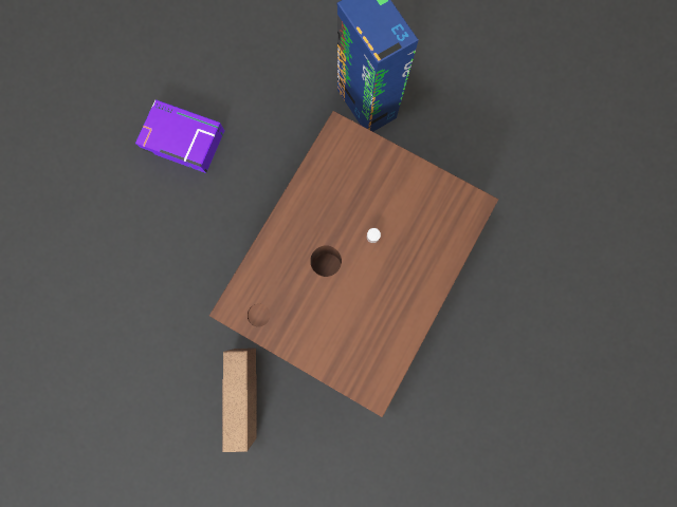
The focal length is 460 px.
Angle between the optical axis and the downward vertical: 8 deg
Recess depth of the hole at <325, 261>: 42 mm
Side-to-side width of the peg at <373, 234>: 10 mm
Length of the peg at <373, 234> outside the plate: 9 mm
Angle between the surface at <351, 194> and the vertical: 90 deg
